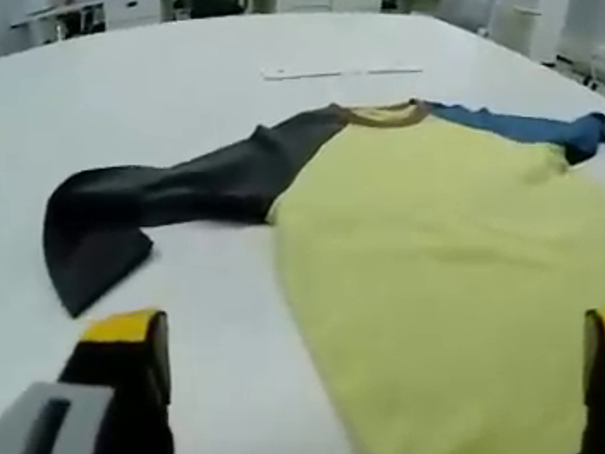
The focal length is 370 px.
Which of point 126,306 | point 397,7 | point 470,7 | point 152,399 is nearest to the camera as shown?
point 152,399

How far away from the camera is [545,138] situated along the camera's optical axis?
401mm

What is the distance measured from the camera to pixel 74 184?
271 mm

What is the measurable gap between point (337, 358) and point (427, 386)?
0.054 meters

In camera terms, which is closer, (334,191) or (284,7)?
(334,191)

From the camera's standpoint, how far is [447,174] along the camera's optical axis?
34.4cm

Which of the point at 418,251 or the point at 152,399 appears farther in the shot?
the point at 418,251

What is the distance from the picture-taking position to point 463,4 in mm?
2147

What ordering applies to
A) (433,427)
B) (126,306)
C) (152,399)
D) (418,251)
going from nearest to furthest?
(152,399), (433,427), (126,306), (418,251)

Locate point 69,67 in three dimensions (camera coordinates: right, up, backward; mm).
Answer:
(-551, 319, -644)

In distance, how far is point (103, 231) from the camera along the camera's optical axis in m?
0.274

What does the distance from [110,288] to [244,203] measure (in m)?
0.132

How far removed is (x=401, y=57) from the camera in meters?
0.670

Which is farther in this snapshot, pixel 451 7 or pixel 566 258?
pixel 451 7

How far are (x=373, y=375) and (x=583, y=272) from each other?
0.199 meters

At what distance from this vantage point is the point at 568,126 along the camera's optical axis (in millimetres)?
430

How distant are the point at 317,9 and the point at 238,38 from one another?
70.60 inches

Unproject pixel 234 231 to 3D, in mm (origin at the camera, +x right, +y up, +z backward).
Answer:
(-55, -4, -290)

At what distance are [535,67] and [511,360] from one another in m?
0.844

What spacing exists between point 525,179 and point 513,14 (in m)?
3.934

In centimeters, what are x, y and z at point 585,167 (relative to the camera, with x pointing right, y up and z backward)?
(36.0, 6.4, -35.9)

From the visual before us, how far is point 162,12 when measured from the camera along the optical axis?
1975 mm

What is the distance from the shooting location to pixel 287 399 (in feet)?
0.617
